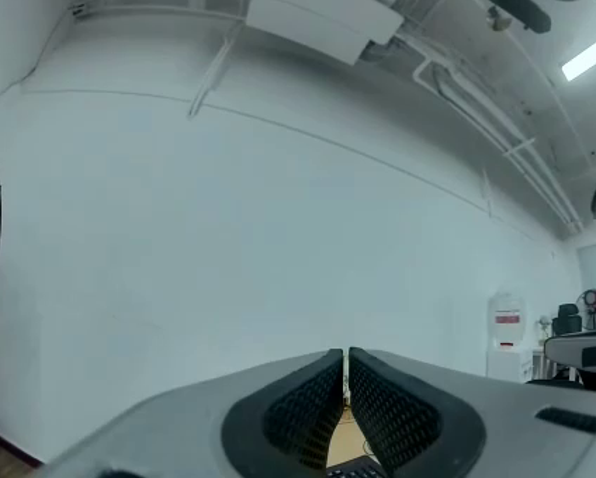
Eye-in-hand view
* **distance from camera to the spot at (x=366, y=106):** 1.482 m
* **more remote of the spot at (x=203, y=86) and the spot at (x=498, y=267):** the spot at (x=498, y=267)
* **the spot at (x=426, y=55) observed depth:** 1.051 m
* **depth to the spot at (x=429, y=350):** 1.031 m
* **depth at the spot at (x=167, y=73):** 1.104 m
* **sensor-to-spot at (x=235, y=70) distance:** 1.248 m
